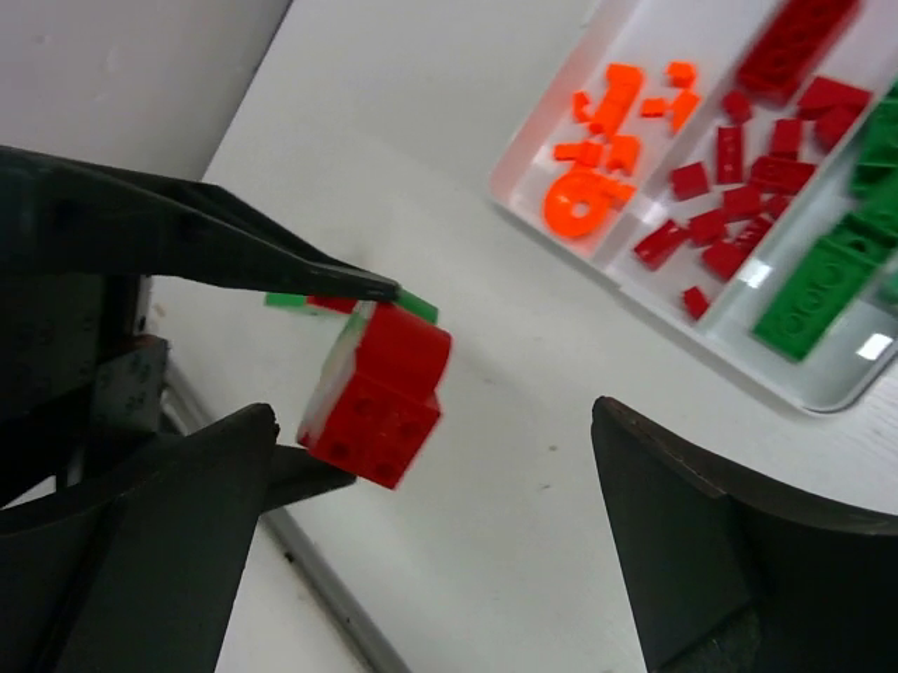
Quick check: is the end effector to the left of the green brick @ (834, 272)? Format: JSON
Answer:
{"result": true}
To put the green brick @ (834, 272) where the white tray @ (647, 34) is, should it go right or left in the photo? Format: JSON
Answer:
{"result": "left"}
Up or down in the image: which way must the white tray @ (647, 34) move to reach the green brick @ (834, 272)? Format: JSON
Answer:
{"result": "down"}
